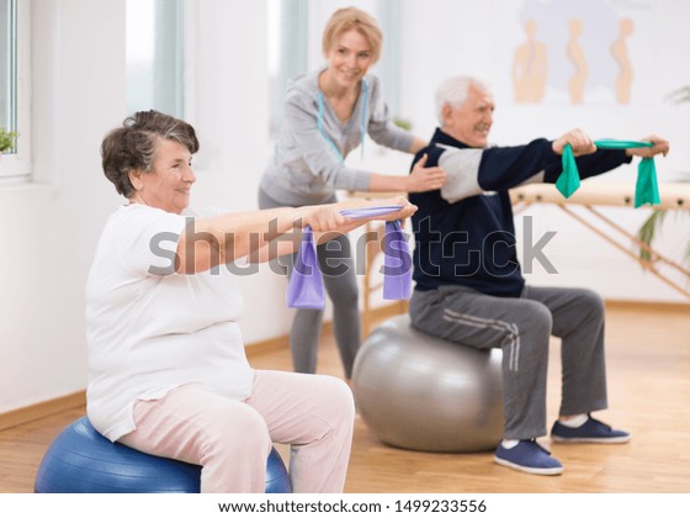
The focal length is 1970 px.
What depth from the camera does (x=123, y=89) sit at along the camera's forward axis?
22.8 feet

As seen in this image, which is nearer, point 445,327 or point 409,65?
point 445,327

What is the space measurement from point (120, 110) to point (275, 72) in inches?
88.4

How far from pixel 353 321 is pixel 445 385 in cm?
115

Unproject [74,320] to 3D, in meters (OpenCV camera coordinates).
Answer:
(-0.92, 0.21, 6.74)

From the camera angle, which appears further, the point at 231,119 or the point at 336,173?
the point at 231,119

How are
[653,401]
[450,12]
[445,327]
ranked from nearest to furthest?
[445,327]
[653,401]
[450,12]

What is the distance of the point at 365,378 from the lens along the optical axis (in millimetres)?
5955

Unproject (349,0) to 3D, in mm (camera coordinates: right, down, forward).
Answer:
(22, -1287, 9831)

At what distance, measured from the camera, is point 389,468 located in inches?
222

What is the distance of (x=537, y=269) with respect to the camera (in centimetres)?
1098

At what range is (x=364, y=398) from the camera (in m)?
6.00

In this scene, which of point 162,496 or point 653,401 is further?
point 653,401

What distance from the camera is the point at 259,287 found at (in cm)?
859

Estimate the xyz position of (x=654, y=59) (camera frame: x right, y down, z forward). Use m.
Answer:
(1.66, -1.06, 10.53)

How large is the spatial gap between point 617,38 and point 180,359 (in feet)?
23.1

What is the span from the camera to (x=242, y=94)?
27.4 ft

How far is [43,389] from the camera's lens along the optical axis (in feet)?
21.5

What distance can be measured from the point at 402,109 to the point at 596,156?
5.47 metres

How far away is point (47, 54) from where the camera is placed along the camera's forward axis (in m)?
6.48

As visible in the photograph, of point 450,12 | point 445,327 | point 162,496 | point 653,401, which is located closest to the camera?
point 162,496

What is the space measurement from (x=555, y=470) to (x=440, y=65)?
229 inches

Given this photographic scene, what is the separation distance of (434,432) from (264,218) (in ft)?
6.96
